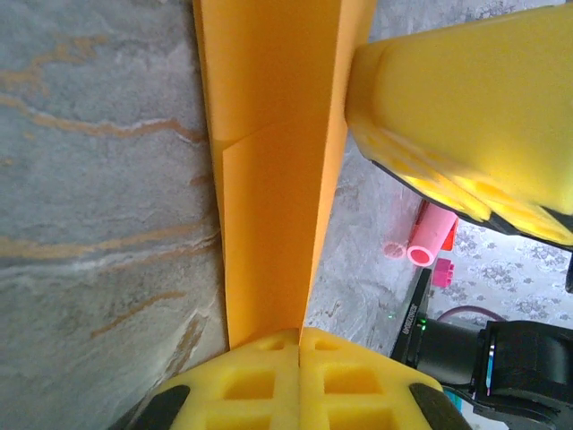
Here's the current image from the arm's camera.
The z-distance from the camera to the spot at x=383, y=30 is 5.8 in.
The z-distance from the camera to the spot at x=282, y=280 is 3.1 in.
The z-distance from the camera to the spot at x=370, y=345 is 8.8 in.
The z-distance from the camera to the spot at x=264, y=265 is 3.0 in.
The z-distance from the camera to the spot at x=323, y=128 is 2.5 in.
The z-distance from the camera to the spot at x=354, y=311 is 7.0 in.
